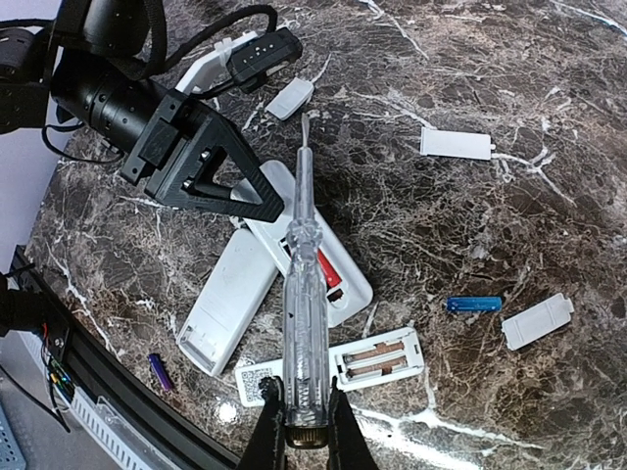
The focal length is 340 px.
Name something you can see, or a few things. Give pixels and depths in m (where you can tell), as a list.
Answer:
- blue battery (474, 304): 0.219 m
- clear screwdriver (304, 294)
- red battery (328, 269)
- purple battery (159, 370): 0.301 m

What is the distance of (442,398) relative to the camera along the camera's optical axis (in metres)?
0.217

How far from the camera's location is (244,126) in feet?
1.135

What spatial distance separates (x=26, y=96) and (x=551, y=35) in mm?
469

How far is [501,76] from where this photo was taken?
0.258 metres

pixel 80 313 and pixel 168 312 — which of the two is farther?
pixel 80 313

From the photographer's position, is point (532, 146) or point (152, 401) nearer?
point (532, 146)

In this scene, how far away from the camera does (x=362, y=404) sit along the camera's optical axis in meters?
0.236

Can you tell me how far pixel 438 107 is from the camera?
274 millimetres

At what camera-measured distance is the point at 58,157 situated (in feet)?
1.730

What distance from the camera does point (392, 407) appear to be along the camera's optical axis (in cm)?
22.8

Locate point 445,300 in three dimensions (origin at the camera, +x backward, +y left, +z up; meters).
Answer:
(-0.236, -0.107, -0.049)

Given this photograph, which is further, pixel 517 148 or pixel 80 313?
pixel 80 313

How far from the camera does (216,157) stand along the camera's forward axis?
216 mm

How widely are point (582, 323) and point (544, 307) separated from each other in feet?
0.126

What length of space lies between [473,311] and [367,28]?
0.311 m

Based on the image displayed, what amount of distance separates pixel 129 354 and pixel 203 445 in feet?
0.437

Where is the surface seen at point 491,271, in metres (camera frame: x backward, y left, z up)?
(-0.227, -0.142, -0.027)
